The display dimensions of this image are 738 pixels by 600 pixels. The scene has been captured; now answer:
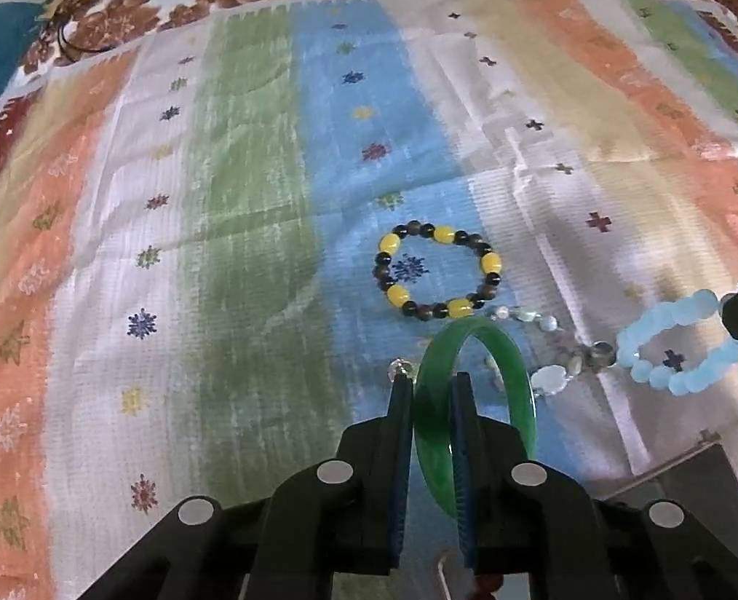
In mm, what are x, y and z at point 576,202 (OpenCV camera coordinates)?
(154, -73, 303)

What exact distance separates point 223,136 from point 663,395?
0.403 metres

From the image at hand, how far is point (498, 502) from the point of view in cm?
7.4

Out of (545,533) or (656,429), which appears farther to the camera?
(656,429)

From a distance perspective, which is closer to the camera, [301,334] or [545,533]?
[545,533]

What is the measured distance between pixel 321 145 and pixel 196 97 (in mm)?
170

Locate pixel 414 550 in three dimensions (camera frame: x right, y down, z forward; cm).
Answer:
(1.9, 12.8, 20.3)

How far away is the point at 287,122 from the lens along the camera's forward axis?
37.8 centimetres

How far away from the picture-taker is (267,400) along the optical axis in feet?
0.824

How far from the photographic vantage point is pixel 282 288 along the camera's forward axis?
29.2cm

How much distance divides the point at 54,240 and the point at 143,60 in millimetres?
292

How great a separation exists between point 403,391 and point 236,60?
0.467 m

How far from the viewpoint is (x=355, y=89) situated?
15.61 inches

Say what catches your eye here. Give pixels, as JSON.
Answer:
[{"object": "mixed-bead strand", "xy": [556, 350]}, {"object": "pale blue bracelet", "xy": [676, 346]}, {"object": "green bangle", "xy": [512, 376]}, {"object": "yellow-black bracelet", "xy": [439, 271]}]

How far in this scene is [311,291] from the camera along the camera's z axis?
0.289 meters

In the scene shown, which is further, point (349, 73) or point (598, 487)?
point (349, 73)

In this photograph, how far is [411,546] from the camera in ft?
0.669

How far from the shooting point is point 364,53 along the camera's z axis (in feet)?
1.407
